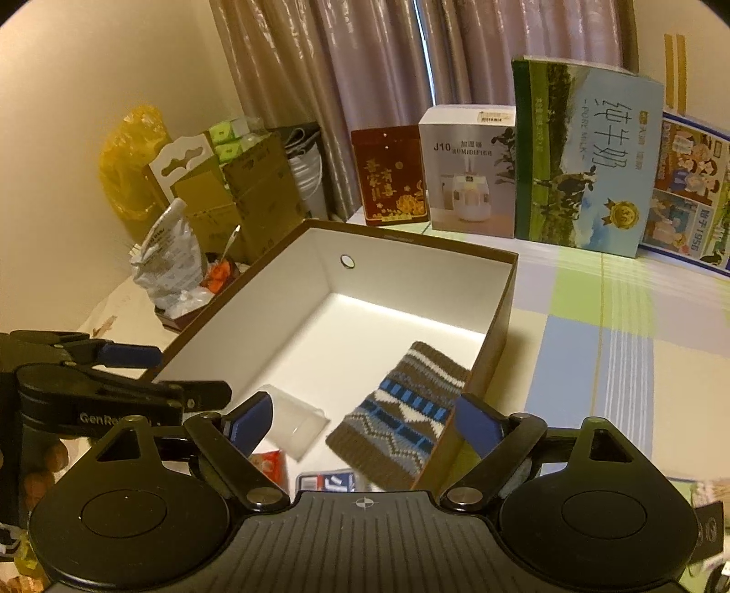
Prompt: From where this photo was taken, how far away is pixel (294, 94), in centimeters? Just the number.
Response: 140

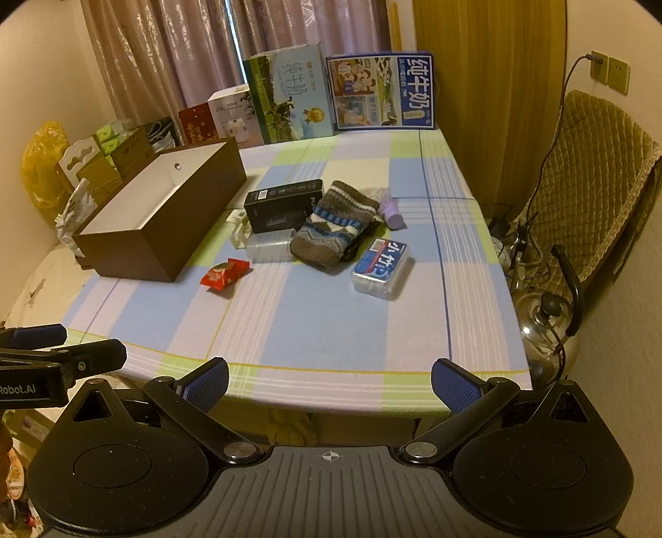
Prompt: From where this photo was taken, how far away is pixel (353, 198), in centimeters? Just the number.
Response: 47

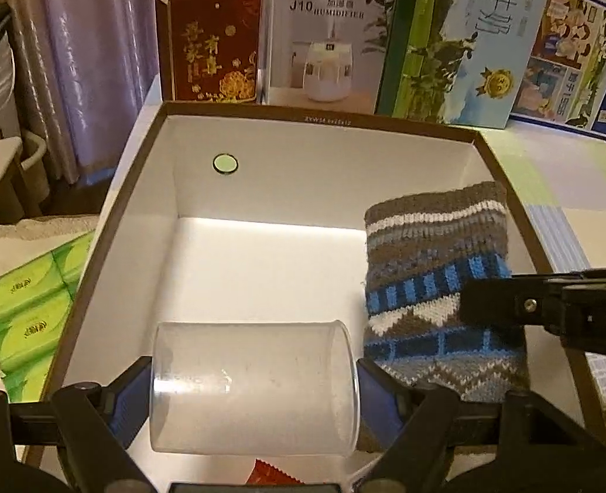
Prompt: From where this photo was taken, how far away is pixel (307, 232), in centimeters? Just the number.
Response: 38

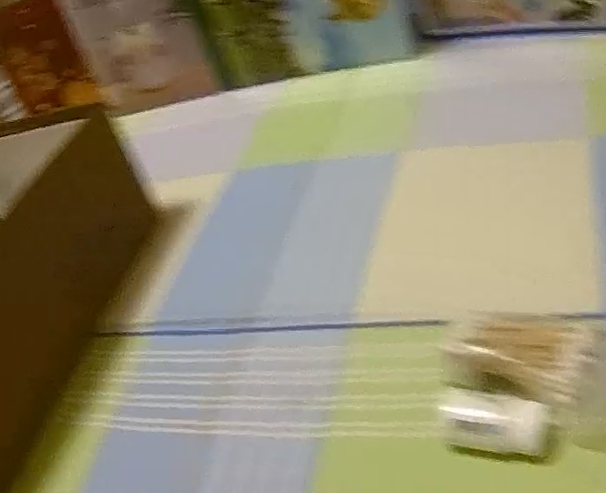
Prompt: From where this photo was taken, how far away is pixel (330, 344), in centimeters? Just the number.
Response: 39

